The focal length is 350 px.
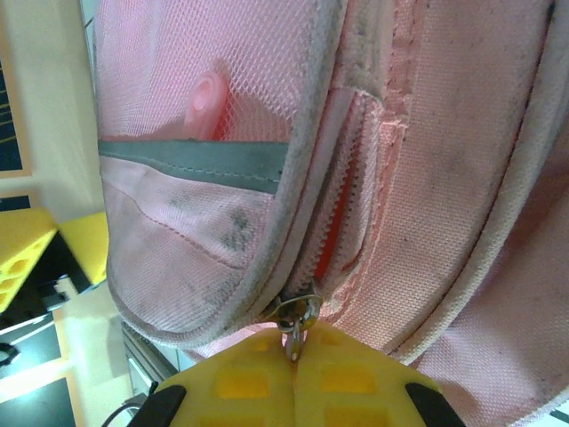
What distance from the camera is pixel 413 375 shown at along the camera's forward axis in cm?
6.5

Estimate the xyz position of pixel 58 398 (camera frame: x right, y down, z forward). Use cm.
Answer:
(-42.9, 34.5, 66.0)

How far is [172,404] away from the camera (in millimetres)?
58

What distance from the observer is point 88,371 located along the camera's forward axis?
68.9 centimetres

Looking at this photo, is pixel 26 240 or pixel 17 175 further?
pixel 17 175

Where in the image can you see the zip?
(331, 231)

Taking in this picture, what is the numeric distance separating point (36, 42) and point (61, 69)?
0.048 m

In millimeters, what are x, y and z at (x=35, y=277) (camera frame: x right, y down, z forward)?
(-188, 46, 262)

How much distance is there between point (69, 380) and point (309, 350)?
0.779 metres

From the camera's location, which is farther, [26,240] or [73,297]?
[73,297]

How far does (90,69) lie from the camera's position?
0.608 m

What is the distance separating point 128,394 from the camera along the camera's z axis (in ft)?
2.457

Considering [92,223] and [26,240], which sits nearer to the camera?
[26,240]

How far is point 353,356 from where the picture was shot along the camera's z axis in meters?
0.073

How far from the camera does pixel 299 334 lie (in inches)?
3.22

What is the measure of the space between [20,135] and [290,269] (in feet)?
2.172

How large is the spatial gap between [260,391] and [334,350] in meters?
0.020

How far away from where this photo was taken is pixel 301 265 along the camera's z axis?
83 mm
